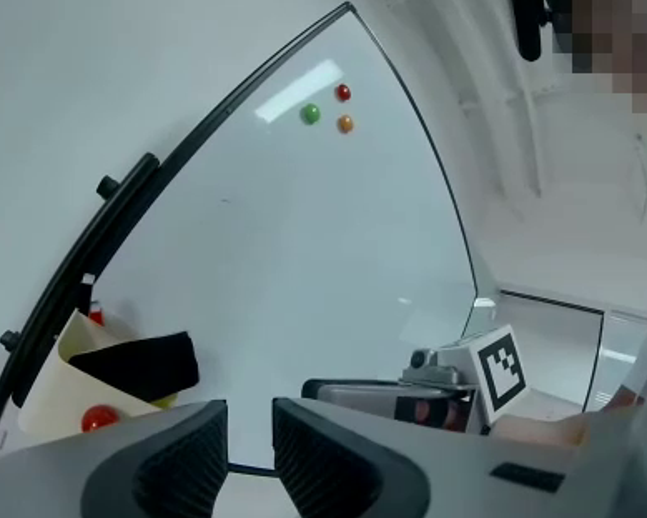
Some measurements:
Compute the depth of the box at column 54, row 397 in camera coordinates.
9.7 cm
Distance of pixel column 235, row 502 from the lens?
34.1 cm
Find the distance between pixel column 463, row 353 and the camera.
20.2 cm
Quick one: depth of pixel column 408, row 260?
61.8 cm
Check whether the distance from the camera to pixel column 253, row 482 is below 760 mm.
yes
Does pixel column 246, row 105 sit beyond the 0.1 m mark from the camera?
yes
